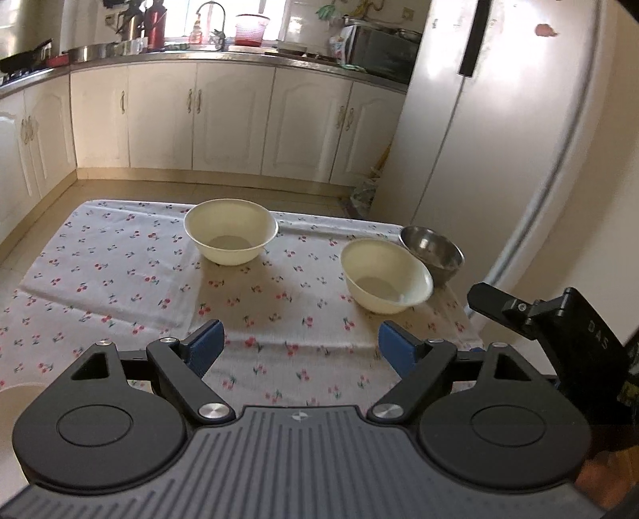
> Depth reading at the spot at (448,132)?
74 centimeters
> What's the straight distance from the spot at (58,237) over to the spot at (378,12)?
192 centimeters
> How far would I have to move to get from the spot at (349,217) to the spot at (274,150) in a straight line?
50 centimeters
> what's the real distance the spot at (260,156) to the spot at (487,242)
117 centimeters
> is the spot at (58,237) nearer to camera compared to the spot at (274,150)
yes
> Which has the larger depth value, the spot at (260,156) or the spot at (487,242)?
the spot at (260,156)
> Where along the depth axis is the spot at (378,12), counting from the camera?
133 centimeters
